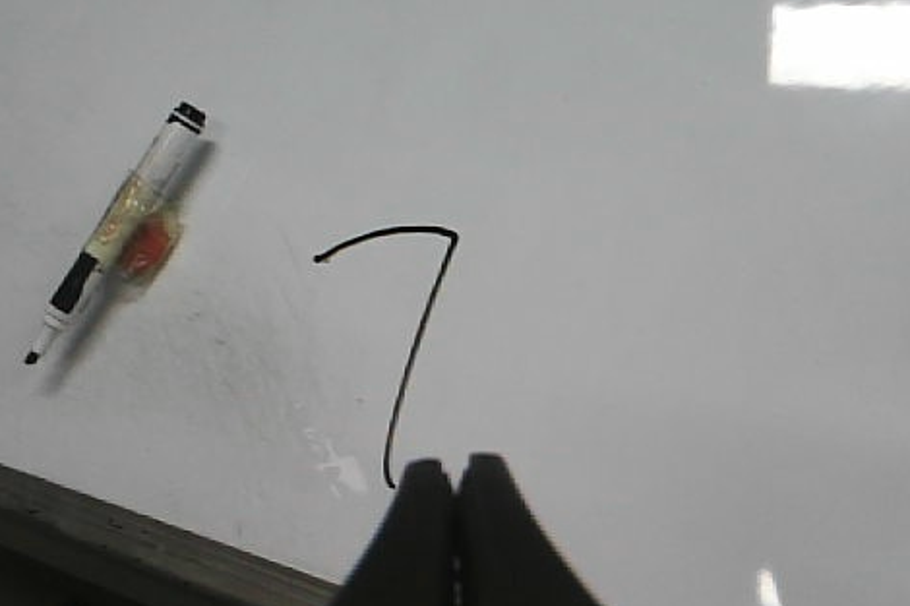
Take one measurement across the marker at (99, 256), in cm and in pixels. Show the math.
True size ≈ 13.6 cm
Endpoints: (29, 362), (199, 110)
Apparent size = √((199 - 29)² + (362 - 110)²) = 304 px
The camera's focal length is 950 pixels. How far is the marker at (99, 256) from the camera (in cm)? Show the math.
Depth = focal length · true size / apparent size = 950 · 13.6 / 304 = 42.5 cm
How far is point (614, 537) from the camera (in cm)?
32.4
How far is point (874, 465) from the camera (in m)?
0.298
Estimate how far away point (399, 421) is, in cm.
36.9
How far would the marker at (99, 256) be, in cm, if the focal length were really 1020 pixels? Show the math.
Depth = focal length · true size / apparent size = 1020 · 13.6 / 304 = 45.6 cm
